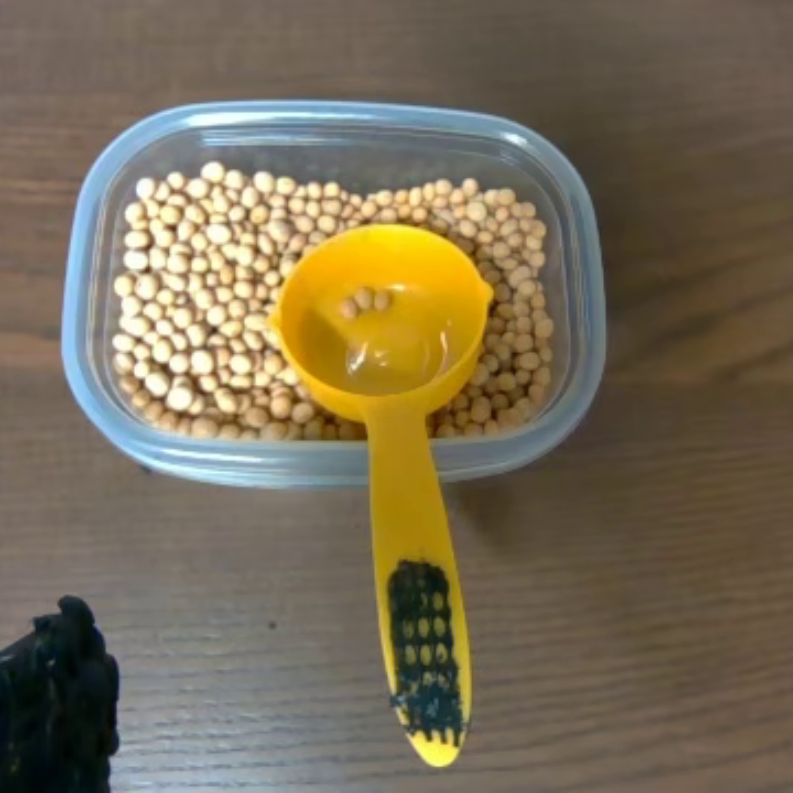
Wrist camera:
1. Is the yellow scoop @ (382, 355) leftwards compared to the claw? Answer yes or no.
yes
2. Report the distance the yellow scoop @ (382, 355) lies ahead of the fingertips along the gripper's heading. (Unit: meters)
about 0.153 m
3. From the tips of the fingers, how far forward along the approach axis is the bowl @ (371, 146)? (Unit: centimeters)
about 18.0 cm
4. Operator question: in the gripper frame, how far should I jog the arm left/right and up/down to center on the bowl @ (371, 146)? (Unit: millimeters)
left 24 mm, up 47 mm
